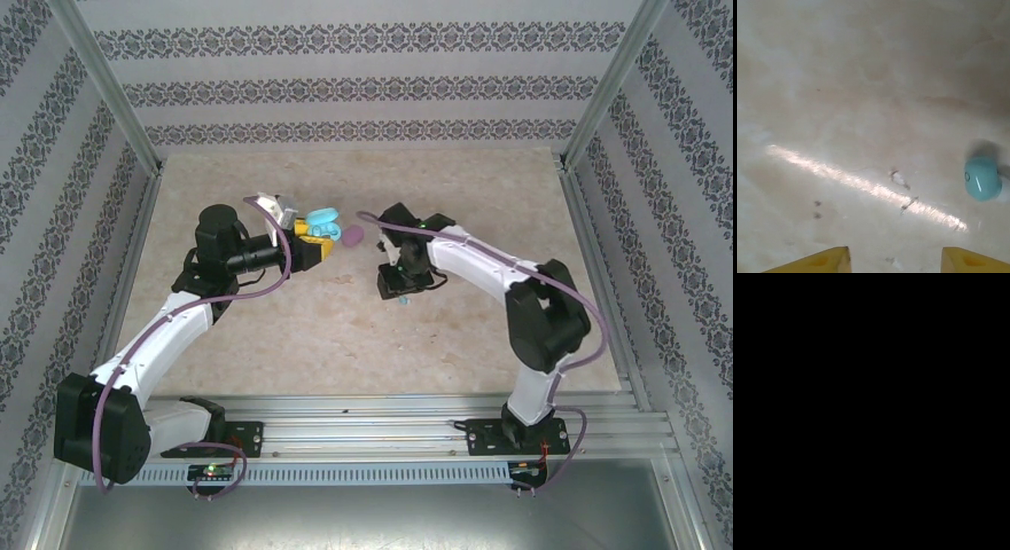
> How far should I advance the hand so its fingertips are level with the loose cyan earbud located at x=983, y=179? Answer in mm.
47
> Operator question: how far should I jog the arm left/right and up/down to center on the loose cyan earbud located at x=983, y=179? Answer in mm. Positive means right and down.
40, -1
